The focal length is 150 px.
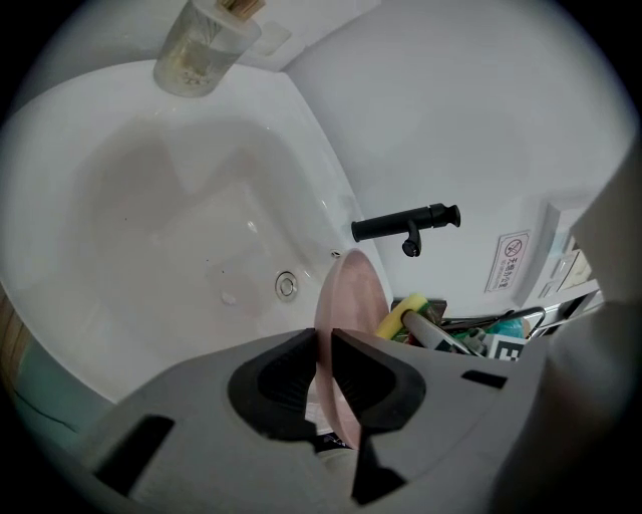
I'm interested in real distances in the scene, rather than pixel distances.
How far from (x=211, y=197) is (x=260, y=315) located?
0.199 m

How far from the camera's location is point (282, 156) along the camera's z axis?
0.191 meters

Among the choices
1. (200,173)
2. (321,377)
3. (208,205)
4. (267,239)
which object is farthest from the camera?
(267,239)

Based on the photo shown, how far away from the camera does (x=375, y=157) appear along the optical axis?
0.896ft

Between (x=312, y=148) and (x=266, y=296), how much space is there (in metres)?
0.269

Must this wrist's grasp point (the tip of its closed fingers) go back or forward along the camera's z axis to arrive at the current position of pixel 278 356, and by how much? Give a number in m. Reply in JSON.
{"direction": "back", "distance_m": 0.044}

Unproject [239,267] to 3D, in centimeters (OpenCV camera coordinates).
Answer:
(-12.6, 1.7, 21.4)

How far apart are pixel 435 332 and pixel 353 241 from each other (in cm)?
21.7

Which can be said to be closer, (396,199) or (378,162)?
(378,162)

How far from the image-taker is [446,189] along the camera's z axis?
10.38 inches

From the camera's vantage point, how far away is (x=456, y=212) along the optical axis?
0.157 m

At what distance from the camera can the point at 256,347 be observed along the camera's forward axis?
7.3 centimetres

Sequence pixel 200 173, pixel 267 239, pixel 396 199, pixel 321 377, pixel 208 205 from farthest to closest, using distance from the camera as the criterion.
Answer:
pixel 396 199 → pixel 267 239 → pixel 208 205 → pixel 200 173 → pixel 321 377

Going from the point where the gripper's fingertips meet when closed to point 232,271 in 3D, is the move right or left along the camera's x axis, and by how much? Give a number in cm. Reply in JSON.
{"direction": "left", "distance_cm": 14.0}

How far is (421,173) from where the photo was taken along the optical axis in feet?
0.865

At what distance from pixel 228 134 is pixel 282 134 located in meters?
0.076

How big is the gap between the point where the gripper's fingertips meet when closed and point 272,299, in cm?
18.6

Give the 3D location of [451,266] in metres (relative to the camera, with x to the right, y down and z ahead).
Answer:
(0.401, 0.031, 0.384)

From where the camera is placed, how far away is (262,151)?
0.181 meters

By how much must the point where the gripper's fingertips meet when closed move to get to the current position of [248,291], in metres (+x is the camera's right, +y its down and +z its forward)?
(-0.125, 0.003, 0.114)

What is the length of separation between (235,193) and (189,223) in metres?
0.086

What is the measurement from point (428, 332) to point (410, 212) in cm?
20.0

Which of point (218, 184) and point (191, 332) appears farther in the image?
point (218, 184)

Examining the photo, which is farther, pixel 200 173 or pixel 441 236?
pixel 441 236

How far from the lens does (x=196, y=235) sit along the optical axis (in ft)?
0.529

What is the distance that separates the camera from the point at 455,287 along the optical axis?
1.395 feet

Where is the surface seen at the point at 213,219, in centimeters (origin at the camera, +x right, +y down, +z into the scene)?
(-15.1, -5.2, 18.1)
